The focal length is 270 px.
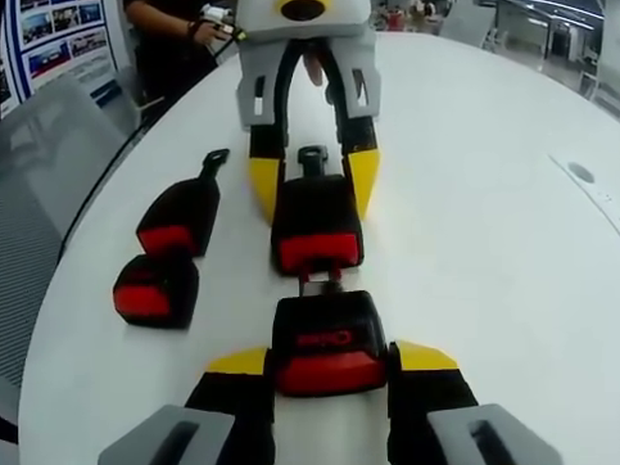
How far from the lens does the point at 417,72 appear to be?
0.466 meters

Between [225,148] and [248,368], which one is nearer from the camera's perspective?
[248,368]

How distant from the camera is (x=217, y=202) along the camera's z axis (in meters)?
0.219

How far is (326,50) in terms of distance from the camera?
15.4 centimetres

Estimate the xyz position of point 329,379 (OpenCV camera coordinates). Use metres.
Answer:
(0.007, 0.060, 0.099)

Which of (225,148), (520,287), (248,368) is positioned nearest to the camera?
(248,368)

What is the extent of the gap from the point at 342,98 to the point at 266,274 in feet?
0.410

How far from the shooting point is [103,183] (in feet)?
1.010

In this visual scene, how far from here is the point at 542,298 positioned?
0.118 metres

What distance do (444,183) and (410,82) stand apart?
0.312m

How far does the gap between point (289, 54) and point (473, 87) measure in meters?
0.426

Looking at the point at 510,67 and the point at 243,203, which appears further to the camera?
the point at 510,67

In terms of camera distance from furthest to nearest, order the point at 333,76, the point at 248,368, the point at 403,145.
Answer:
1. the point at 403,145
2. the point at 333,76
3. the point at 248,368

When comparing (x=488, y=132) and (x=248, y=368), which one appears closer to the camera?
(x=248, y=368)

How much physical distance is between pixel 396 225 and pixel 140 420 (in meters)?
0.205

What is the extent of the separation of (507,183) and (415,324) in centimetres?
16.8

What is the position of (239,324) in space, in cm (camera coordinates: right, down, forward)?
(-4.0, 5.2, 14.3)

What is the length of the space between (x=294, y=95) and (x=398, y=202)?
307mm

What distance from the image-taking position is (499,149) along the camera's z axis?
0.769 feet

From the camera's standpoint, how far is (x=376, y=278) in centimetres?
15.3

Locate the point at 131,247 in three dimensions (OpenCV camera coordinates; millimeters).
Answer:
(-157, 13, 201)

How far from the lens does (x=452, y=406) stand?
0.189 feet

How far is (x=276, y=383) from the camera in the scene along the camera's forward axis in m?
0.103
